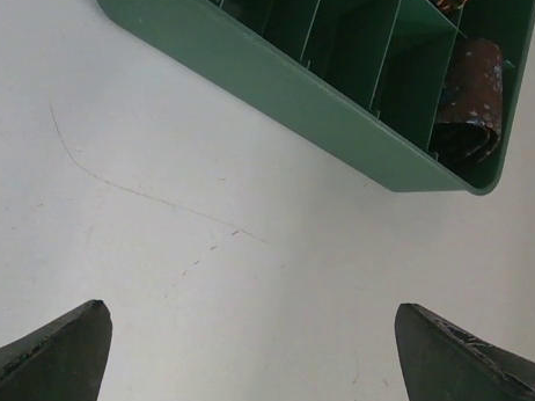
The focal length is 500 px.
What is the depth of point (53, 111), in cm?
28.3
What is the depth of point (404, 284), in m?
0.437
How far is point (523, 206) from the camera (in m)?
0.535
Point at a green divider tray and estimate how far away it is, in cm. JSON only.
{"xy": [325, 45], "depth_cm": 38.2}
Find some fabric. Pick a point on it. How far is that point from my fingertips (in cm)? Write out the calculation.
Where the fingertips would meet: at (247, 312), depth ≈ 14.9 cm
Fabric: at (466, 140), depth ≈ 37.1 cm
Ahead = object depth − fingertip depth = 37.1 − 14.9 = 22.2 cm
Right of the fingertips ≈ 16.0 cm
Down from the fingertips ≈ -10.1 cm
Straight-line distance = √(ahead² + right² + down²) = √(22.2² + 16.0² + (-10.1)²) = 29.2 cm
